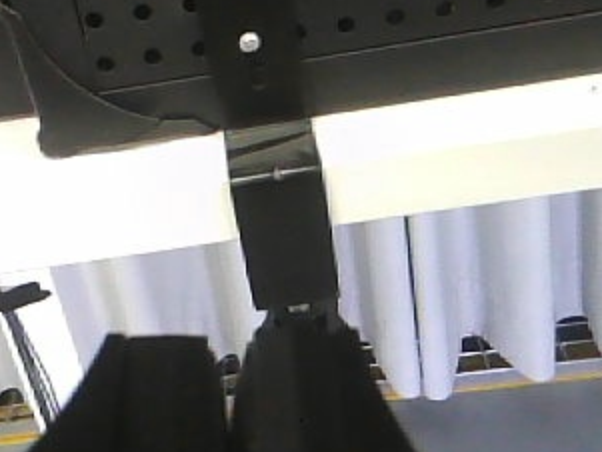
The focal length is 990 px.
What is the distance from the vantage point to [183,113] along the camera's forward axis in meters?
0.335

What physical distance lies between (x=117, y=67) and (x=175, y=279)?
1.012 meters

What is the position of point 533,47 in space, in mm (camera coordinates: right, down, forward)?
(77, -59, 330)

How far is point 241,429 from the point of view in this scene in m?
0.094

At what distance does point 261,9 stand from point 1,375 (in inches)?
46.54

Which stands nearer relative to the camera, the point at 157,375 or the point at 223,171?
the point at 157,375

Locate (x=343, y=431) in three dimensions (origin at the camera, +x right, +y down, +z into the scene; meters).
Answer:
(0.004, 0.019, 0.092)

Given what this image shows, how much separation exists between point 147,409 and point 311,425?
0.64 inches

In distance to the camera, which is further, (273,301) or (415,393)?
(415,393)

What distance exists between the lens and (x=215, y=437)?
9.3 cm

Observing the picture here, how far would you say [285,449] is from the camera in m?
0.090

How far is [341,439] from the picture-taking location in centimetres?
9.1

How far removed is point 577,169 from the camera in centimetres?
32.8

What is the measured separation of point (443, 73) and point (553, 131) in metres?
0.040

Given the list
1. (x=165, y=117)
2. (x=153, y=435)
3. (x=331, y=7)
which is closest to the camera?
(x=153, y=435)

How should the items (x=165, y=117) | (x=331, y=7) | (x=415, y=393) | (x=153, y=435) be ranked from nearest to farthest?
(x=153, y=435)
(x=331, y=7)
(x=165, y=117)
(x=415, y=393)

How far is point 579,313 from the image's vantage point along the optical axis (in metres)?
1.403

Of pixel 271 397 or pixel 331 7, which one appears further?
pixel 331 7

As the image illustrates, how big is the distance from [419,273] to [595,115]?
94.2 cm

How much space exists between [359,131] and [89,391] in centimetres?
24.3

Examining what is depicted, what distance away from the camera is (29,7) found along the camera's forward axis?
0.309m

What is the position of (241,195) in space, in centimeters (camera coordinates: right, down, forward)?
(-1.9, -1.0, 31.7)

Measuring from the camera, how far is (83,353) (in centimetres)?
73.9
